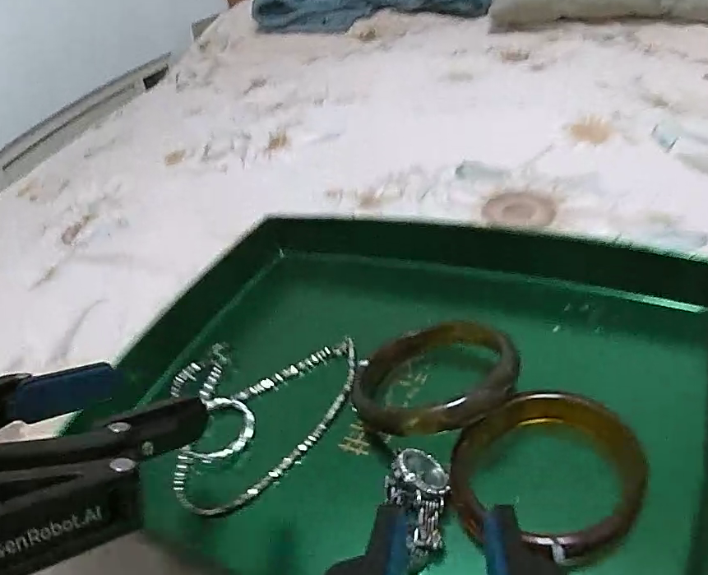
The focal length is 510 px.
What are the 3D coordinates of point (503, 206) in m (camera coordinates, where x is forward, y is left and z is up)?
(0.342, -0.102, 0.059)

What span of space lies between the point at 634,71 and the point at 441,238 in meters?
0.595

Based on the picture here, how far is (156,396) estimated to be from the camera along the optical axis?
277 millimetres

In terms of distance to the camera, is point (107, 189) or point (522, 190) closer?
point (522, 190)

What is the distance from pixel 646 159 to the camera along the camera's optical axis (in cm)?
37.9

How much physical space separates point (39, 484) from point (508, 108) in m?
0.563

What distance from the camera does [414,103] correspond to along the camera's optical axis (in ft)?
2.035

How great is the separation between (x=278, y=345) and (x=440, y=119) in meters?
0.365

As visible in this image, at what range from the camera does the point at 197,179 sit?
570 millimetres

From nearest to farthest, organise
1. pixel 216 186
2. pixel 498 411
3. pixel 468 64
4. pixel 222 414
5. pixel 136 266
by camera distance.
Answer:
1. pixel 498 411
2. pixel 222 414
3. pixel 136 266
4. pixel 216 186
5. pixel 468 64

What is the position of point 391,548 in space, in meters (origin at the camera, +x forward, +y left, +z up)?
(0.094, -0.006, -0.053)

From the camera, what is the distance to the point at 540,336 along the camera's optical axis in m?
0.238

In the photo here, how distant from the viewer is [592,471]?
0.548 ft

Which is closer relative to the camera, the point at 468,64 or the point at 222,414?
the point at 222,414

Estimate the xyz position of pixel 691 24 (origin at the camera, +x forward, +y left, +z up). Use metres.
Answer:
(0.783, -0.651, 0.601)

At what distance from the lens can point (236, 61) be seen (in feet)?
4.287

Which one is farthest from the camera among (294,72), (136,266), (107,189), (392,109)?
(294,72)

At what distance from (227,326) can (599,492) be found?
0.236 metres

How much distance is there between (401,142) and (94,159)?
2.507ft

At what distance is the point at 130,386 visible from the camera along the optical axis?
0.890 feet

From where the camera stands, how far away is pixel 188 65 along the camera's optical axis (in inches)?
54.99

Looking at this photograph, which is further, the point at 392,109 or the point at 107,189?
the point at 107,189

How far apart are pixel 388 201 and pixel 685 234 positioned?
0.214 m
